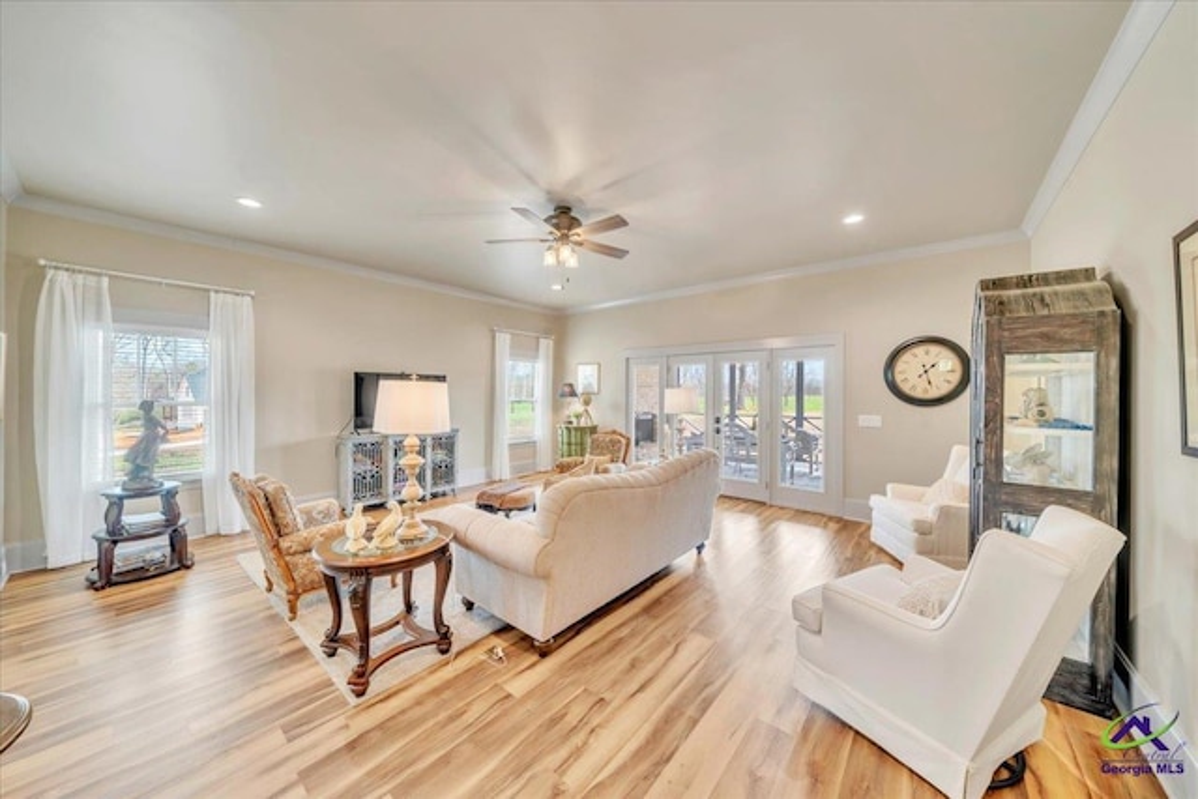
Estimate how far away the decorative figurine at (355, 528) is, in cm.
214.3
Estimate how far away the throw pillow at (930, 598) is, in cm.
173.4
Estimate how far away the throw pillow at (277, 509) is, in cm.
265.9
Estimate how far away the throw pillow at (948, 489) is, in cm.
347.1
